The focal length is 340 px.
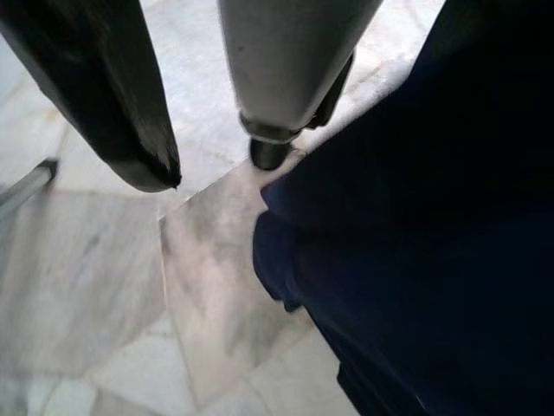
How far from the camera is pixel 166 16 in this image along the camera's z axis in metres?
0.613

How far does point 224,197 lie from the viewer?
23.36 inches

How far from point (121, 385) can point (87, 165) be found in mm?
371

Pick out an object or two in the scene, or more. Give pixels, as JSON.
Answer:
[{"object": "navy garment", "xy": [415, 261]}]

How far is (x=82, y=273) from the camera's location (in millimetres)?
573

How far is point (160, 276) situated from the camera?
57.8 cm

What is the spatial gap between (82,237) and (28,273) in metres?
0.104

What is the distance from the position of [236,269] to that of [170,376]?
20.6 centimetres

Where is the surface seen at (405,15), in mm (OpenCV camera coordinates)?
(240, -373, 640)

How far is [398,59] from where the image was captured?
24.76 inches

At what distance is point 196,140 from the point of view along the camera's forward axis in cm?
59.8

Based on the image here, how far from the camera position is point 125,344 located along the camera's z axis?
1.862 ft

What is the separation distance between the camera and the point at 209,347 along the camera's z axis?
57.3 centimetres

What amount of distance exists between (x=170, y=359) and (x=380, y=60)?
63.9 centimetres

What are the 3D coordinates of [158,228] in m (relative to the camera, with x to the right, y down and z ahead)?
(-0.201, 0.024, 0.584)
